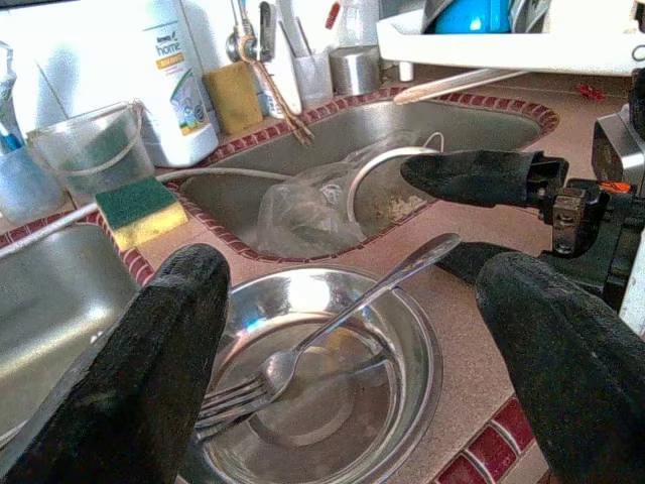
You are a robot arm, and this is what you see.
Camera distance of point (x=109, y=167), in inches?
I'd estimate 17.3 in.
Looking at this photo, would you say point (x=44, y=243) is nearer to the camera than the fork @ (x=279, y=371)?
No
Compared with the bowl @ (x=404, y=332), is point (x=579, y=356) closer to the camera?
Yes
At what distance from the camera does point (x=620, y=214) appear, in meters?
About 0.166 m.
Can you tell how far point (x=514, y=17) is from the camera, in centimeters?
57.0 cm, roughly.
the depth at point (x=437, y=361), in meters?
Approximately 0.189 m.
